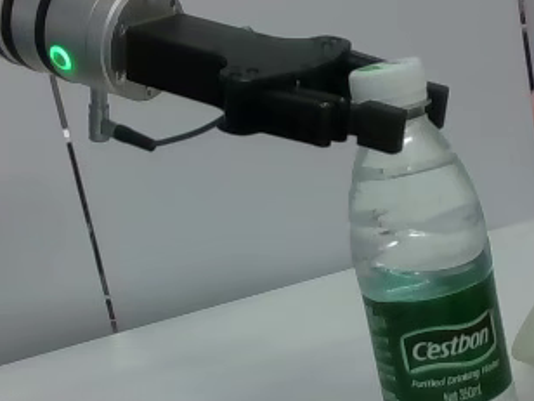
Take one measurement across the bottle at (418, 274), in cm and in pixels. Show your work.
Physical span ≈ 6.0 cm
Edges: (360, 286), (491, 260)
Span in the image = √((491 - 360)² + (286 - 260)²) = 134 px
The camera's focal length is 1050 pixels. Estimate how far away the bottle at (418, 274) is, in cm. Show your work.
Depth = focal length × physical span / span in the image = 1050 × 6.0 / 134 = 47.0 cm
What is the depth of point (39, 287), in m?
0.861
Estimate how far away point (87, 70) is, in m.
0.496
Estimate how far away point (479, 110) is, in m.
0.930
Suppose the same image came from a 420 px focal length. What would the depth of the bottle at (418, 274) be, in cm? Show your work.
Depth = focal length × physical span / span in the image = 420 × 6.0 / 134 = 18.8 cm
